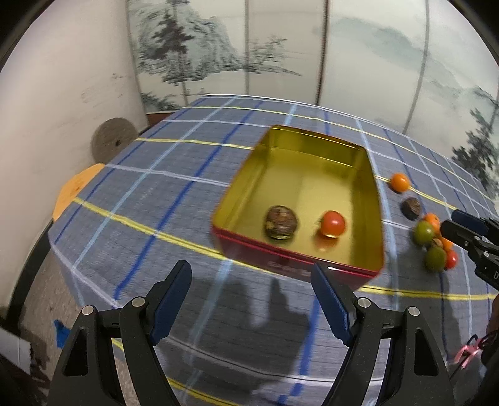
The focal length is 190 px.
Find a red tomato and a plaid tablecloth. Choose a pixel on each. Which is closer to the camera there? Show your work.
Red tomato: at (333, 223), depth ≈ 20.2 cm
Plaid tablecloth: at (150, 194), depth ≈ 27.3 cm
Depths: 20.2 < 27.3
Closer: red tomato
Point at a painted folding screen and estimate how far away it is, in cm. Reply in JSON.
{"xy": [281, 50], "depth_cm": 72.0}
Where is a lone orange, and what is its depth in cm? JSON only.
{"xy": [400, 183], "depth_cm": 25.9}
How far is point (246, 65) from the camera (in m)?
0.914
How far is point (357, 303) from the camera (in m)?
0.068
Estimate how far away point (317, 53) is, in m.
0.615
